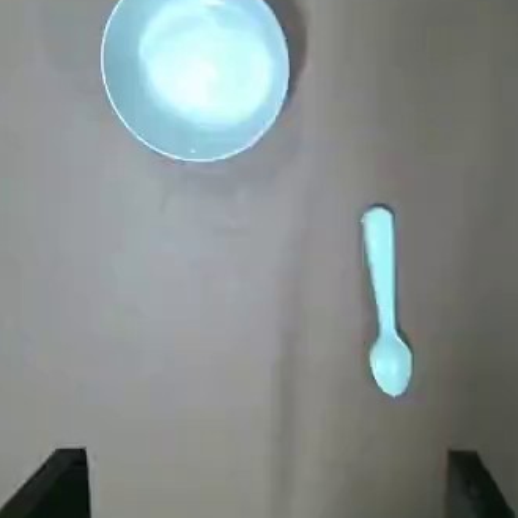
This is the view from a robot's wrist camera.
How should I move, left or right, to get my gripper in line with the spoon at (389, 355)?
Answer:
right
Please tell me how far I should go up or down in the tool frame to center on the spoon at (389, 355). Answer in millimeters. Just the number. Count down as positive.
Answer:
69
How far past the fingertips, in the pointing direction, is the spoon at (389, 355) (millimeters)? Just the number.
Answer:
342
